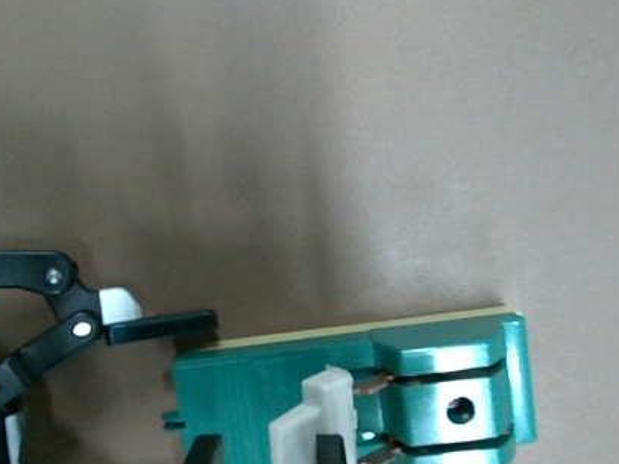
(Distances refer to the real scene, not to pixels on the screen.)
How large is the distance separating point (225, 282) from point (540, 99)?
136 millimetres

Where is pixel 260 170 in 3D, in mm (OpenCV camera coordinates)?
(-19, -23, 222)

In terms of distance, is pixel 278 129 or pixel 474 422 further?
pixel 278 129

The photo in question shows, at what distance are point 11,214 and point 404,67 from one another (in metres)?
0.159

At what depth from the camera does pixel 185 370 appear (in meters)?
0.193

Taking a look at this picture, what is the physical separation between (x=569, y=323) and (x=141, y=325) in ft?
0.511

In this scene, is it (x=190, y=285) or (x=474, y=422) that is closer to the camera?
(x=474, y=422)

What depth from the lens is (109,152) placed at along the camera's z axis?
8.79 inches

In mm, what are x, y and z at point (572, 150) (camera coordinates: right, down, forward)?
(97, -30, 220)

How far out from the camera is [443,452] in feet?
0.571

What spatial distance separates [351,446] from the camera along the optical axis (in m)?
0.166

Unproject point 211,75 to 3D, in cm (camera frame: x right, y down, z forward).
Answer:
(-3.7, -5.9, 22.3)

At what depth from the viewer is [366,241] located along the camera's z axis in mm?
221

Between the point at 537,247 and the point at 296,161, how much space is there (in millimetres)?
96

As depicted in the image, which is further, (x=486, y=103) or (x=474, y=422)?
(x=486, y=103)

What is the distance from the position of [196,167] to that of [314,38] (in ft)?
0.214

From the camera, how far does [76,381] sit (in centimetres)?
22.3

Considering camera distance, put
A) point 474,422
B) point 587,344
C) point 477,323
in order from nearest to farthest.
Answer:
point 474,422 < point 477,323 < point 587,344

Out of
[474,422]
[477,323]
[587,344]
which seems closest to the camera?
[474,422]

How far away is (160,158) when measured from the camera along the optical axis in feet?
0.732

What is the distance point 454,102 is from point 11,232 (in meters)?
0.175

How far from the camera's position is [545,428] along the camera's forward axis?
0.219 m

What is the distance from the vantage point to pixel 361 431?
0.614ft
